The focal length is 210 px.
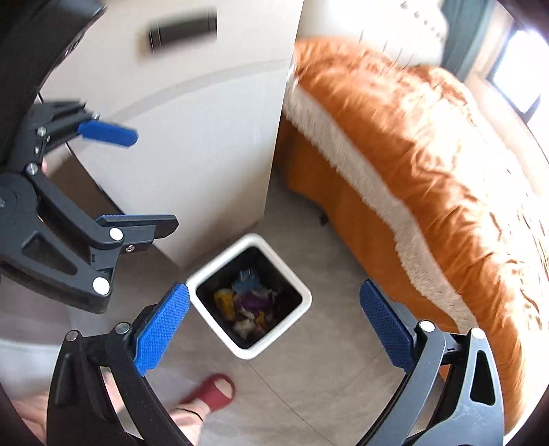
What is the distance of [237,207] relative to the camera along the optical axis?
55.0cm

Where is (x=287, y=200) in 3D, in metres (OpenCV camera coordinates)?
(0.056, -0.104, 0.881)

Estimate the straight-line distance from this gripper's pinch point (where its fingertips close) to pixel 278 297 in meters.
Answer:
0.532

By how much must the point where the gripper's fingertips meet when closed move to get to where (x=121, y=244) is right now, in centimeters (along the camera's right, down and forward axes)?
(-7.2, -2.8, -4.9)

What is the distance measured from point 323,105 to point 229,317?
2.149 ft

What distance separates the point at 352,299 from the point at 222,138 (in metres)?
0.706

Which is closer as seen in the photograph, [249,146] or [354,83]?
[249,146]

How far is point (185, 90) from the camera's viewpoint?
201 millimetres

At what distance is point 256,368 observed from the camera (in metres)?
0.590

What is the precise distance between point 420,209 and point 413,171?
0.079 metres

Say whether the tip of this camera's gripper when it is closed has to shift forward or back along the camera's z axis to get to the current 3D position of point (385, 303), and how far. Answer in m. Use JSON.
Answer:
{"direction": "back", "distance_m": 0.048}

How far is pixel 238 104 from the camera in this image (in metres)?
0.277

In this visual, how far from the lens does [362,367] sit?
614 mm

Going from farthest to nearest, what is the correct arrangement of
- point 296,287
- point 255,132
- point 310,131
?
point 310,131, point 296,287, point 255,132

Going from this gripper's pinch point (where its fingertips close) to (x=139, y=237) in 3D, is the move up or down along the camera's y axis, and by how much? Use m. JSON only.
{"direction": "up", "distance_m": 0.030}

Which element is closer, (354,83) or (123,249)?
(123,249)

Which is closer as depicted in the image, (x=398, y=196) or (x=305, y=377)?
(x=398, y=196)

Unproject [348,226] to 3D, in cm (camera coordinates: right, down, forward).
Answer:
(22.7, 0.4, 61.2)

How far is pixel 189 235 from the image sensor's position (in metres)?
0.502

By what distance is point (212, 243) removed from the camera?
25.27 inches

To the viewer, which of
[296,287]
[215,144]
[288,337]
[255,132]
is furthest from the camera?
[288,337]

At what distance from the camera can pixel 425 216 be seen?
1.153ft

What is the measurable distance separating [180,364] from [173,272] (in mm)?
342

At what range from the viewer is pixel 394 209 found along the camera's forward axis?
1.334ft

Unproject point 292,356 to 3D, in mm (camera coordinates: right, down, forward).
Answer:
(66, 451, 620)

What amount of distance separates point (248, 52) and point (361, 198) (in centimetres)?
41.3

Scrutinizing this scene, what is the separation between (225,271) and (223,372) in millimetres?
392
